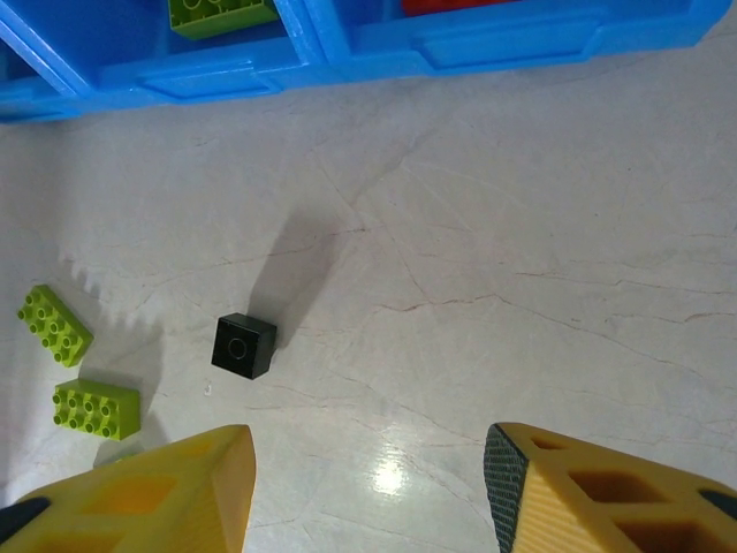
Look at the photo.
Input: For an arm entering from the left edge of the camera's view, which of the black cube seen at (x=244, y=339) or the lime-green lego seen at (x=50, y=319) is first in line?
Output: the lime-green lego
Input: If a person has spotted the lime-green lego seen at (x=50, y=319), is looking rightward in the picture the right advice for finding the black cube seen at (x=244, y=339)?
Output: yes
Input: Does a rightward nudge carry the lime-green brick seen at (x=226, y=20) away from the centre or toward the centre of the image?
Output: toward the centre
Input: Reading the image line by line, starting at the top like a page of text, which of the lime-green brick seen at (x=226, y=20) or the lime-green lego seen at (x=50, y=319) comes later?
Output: the lime-green lego
